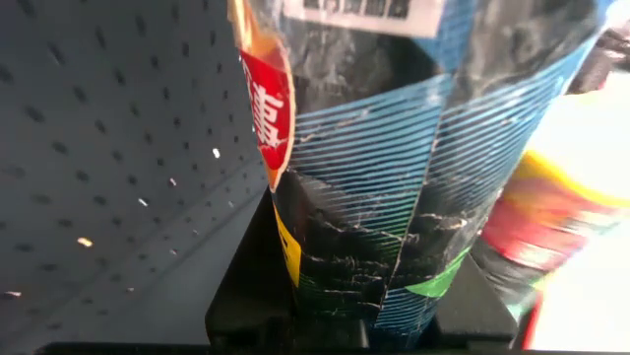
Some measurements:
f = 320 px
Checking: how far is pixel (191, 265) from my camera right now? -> That's 31.5 cm.
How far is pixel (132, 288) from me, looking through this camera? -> 28.7 cm from the camera.
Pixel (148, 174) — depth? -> About 24.8 cm.
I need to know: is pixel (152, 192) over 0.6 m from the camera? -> no
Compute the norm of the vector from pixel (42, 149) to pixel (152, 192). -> That's roughly 8.6 cm.
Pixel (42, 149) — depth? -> Around 18.2 cm.
